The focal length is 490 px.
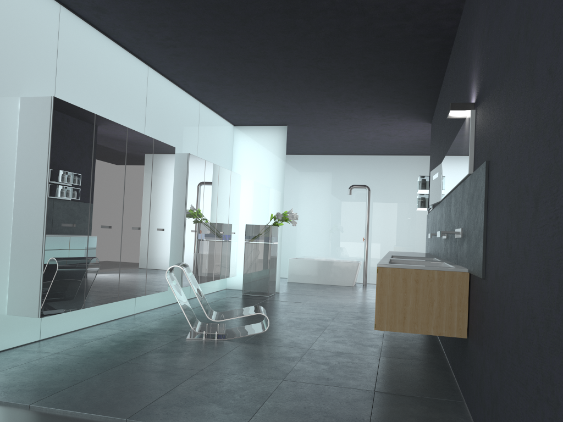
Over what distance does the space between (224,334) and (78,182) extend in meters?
2.39

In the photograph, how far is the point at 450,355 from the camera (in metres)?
5.17

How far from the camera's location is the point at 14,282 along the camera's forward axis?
490cm

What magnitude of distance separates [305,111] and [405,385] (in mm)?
6569

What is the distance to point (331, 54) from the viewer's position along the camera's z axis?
262 inches

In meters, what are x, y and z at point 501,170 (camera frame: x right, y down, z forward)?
(1.30, -0.30, 2.88)

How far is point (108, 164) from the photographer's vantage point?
19.1ft

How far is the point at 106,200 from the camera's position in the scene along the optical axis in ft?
19.1

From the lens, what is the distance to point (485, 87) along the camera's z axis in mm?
3565

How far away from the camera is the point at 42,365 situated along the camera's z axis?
14.6ft

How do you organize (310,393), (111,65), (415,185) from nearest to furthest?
(310,393), (111,65), (415,185)

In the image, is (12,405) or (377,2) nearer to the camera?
(12,405)

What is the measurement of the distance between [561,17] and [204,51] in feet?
18.3

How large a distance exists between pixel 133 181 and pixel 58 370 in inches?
109

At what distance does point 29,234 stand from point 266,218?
653 cm

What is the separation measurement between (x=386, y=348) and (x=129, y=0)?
4.92 m

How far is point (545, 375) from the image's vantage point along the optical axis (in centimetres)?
191

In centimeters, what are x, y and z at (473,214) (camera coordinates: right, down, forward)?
(149, -6, 378)

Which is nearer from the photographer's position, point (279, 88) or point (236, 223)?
point (279, 88)

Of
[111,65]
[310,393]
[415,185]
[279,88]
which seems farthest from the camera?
[415,185]

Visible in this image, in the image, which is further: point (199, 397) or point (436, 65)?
point (436, 65)

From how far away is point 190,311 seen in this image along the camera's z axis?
623cm

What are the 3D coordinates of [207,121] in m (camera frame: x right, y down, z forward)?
(-1.49, -1.99, 9.73)
